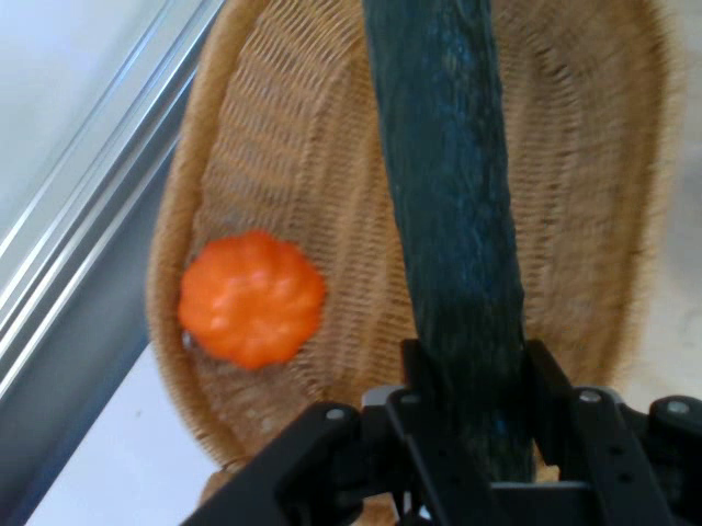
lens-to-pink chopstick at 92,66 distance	Not in frame.
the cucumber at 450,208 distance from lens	0.155 metres.
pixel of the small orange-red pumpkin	253,296
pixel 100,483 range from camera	0.453 metres.
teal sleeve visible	No.
